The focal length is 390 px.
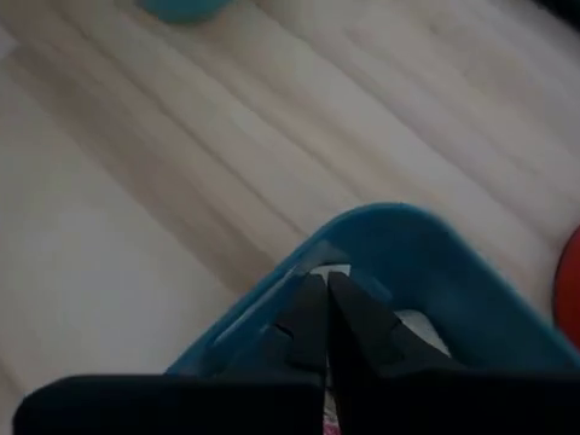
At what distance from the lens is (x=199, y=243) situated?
224mm

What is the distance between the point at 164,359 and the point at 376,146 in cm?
17.4

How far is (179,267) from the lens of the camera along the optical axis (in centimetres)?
22.1

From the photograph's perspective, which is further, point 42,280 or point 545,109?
point 545,109

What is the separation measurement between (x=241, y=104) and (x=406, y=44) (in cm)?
11.7

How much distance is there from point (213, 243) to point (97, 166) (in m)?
0.09

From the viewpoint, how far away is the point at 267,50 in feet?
0.83

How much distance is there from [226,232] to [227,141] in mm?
56

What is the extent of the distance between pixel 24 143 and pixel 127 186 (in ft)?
0.23

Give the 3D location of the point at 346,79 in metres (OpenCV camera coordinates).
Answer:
(0.036, -0.088, 0.252)

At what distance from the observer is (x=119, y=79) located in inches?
9.57

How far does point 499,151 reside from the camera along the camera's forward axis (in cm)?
24.7

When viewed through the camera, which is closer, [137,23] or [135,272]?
[135,272]

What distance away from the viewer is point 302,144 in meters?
0.24

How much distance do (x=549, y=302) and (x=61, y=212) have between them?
28.8 cm

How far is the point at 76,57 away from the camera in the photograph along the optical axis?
0.803ft

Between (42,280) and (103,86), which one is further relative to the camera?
(103,86)

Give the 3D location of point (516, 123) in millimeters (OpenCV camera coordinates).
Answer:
(143, -59, 252)

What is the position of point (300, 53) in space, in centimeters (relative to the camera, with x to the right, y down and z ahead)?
(0.6, -10.6, 25.4)

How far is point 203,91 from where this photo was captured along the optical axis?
0.802 ft

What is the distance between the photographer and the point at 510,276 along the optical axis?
9.08 inches
